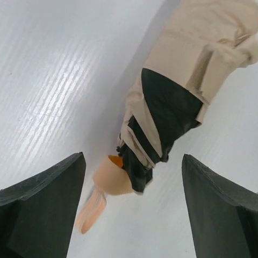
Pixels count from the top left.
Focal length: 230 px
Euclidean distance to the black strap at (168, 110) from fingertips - 4.2 centimeters
